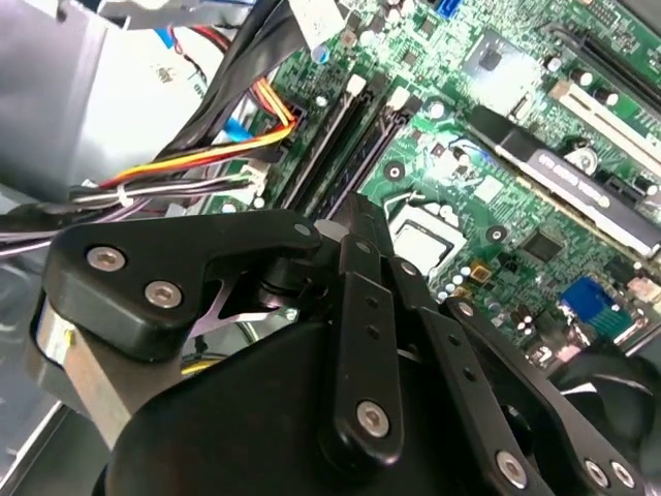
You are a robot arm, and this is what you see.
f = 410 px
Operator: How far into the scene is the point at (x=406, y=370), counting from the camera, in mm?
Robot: 90mm or so.
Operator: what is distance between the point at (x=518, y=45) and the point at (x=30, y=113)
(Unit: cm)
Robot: Straight line: 27.0cm.
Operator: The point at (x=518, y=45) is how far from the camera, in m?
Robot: The point at (x=518, y=45) sits about 0.196m away.
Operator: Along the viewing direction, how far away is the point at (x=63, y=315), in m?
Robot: It's roughly 0.072m from the lens.
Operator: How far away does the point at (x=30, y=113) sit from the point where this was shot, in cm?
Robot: Around 23.6cm.
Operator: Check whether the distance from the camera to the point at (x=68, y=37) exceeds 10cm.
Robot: Yes
